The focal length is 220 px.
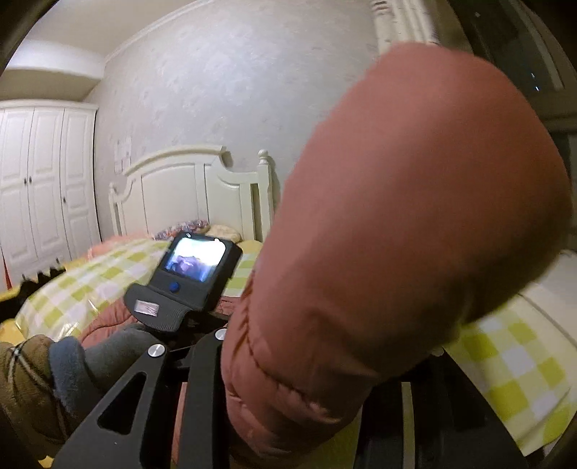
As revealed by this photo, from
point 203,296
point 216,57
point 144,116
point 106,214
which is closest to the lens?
point 203,296

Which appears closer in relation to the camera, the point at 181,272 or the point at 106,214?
the point at 181,272

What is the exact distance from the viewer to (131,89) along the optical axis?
4.312 ft

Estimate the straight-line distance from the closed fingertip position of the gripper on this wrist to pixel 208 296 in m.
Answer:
0.095

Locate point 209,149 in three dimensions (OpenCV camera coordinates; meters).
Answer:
(-0.523, -0.571, 1.295)

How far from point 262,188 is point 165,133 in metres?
0.933

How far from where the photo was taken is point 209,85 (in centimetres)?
122.3

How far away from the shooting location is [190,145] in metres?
1.312

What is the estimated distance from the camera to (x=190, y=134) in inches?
52.75

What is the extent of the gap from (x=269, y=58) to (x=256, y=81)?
19.7 cm

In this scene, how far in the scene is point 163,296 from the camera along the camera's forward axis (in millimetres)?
171

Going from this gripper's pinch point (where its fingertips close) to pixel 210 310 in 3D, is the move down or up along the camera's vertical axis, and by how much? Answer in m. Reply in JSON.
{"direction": "down", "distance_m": 0.030}

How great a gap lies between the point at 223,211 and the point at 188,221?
0.837 ft

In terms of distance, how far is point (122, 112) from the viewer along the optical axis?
139.0cm

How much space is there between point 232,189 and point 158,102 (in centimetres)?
104.8

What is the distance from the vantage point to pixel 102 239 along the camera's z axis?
69.74 inches

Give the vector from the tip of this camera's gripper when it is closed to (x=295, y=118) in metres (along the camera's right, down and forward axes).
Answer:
(0.027, -0.748, 1.075)

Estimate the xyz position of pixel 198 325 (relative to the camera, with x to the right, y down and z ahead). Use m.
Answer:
(-0.080, 0.076, 0.173)

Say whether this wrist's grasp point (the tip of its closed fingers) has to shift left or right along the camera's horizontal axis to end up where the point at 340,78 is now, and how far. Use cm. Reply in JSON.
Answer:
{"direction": "right", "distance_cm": 29.5}

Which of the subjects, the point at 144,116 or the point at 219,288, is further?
the point at 144,116

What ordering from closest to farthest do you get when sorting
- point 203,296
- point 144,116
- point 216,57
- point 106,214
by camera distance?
point 203,296 → point 216,57 → point 144,116 → point 106,214

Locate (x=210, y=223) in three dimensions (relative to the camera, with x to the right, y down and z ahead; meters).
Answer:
(-0.542, -0.098, 1.432)

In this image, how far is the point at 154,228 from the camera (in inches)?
60.60

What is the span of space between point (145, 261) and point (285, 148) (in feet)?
3.322

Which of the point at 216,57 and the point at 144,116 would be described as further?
the point at 144,116

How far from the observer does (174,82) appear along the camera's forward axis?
49.22 inches

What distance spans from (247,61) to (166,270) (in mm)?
1539
